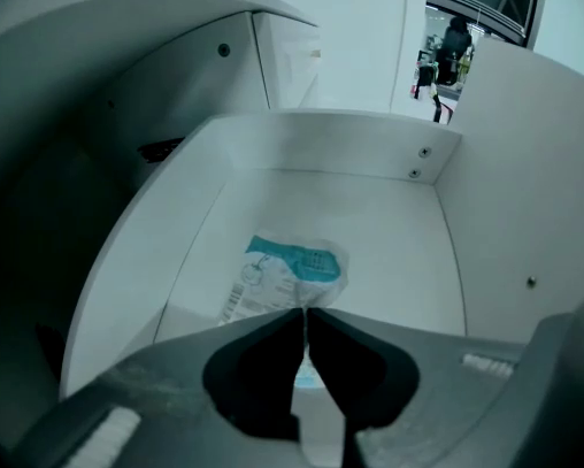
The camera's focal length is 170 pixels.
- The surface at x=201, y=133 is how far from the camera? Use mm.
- About 156 mm
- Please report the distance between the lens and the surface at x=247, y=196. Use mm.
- About 195 mm
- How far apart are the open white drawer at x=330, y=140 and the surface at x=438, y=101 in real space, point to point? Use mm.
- About 1134 mm
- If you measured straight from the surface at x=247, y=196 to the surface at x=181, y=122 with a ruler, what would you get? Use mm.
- About 171 mm
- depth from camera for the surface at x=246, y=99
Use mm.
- About 171 mm
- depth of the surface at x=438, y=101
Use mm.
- About 640 mm
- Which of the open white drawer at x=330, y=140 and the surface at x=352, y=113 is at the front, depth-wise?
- The surface at x=352, y=113
